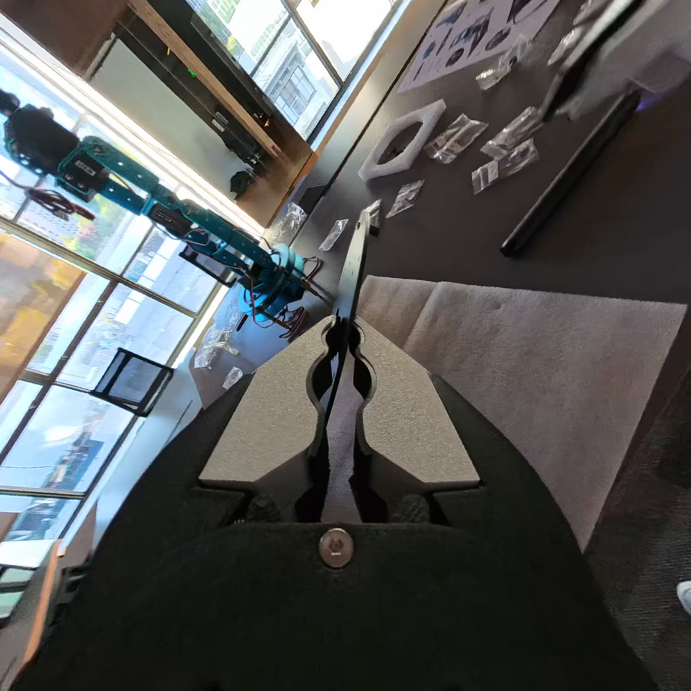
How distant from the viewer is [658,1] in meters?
0.127

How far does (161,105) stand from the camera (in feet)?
7.428

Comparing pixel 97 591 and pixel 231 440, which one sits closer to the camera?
pixel 97 591

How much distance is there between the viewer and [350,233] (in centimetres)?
47.1

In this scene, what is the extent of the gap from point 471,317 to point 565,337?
0.233 feet

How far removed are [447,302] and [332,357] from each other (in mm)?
191

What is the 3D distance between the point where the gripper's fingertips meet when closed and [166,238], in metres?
3.671

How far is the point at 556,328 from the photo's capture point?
20.7cm

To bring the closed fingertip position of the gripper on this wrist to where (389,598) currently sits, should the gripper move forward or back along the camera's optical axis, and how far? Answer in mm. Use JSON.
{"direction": "back", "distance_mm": 108}

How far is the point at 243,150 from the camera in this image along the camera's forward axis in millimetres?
2662

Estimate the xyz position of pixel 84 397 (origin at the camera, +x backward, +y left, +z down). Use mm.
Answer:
(-3092, 2781, 555)

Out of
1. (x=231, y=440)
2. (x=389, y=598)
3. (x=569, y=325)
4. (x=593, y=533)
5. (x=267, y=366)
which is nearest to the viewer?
(x=389, y=598)

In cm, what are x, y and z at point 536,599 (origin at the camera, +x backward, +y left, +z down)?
(-4.4, -2.9, 3.9)

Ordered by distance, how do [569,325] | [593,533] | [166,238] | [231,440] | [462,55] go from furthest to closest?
[166,238], [462,55], [569,325], [593,533], [231,440]

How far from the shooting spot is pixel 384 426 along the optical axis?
7.7 cm

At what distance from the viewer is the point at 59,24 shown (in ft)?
6.147

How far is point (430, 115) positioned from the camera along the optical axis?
0.435 metres

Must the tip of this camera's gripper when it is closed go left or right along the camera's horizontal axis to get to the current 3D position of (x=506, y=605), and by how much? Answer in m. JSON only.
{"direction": "right", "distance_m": 0.025}

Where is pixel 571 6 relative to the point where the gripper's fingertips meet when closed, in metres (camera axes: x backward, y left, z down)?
(-0.196, -0.273, -0.394)

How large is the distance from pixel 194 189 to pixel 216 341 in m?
3.124

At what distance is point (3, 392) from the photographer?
2657mm

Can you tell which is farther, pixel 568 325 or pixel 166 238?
pixel 166 238

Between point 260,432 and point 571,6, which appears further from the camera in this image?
point 571,6

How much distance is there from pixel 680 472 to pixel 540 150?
1065 millimetres

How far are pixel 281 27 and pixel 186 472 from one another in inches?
180.33

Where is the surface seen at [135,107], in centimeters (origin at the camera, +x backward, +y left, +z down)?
(-217.8, 157.7, -179.1)

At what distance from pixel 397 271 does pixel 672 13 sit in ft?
0.806
